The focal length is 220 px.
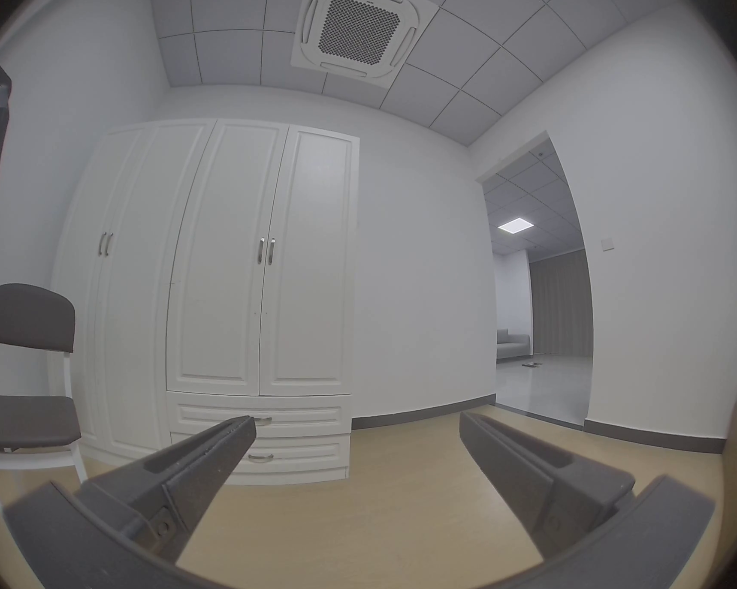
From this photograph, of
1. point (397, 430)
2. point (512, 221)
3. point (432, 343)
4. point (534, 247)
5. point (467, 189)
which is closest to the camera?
point (397, 430)

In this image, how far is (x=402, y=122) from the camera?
2.033 metres

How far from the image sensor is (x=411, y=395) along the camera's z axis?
1642mm

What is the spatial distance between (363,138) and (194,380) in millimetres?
2183

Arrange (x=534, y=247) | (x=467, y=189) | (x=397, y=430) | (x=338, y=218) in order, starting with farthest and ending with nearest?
(x=534, y=247) > (x=467, y=189) > (x=397, y=430) > (x=338, y=218)

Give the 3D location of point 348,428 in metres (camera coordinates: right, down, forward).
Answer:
(-0.081, 0.593, 0.888)

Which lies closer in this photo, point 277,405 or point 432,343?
point 277,405

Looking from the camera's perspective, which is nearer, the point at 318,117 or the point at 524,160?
the point at 318,117

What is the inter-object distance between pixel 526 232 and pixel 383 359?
4964mm

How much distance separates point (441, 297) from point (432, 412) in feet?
3.205

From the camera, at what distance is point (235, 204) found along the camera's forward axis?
846 mm

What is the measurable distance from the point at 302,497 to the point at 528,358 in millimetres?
6253

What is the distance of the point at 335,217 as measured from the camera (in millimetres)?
1008

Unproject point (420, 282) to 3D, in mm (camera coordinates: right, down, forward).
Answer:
(425, -101, 1796)

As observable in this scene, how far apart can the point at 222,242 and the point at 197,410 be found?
0.702 meters

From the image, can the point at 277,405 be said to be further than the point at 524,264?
No

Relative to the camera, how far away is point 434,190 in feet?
6.587

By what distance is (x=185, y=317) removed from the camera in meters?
0.718

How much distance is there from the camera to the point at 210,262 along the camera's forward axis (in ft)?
2.566

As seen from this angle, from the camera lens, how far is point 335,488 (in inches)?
30.88

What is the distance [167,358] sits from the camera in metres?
0.664

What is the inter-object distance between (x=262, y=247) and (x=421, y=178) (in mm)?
1712

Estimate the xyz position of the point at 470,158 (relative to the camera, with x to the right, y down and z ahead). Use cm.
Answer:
(125.5, -165.4, 236.2)
